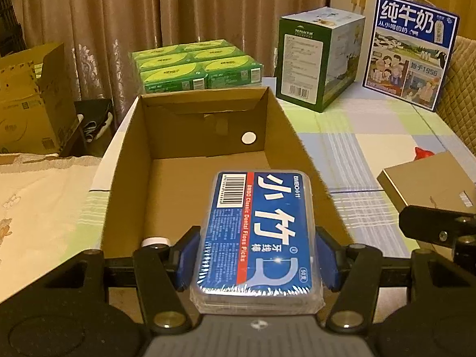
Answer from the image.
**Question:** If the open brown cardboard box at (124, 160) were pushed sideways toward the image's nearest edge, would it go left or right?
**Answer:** left

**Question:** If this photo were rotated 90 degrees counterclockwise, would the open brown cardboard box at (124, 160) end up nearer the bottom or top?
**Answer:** bottom

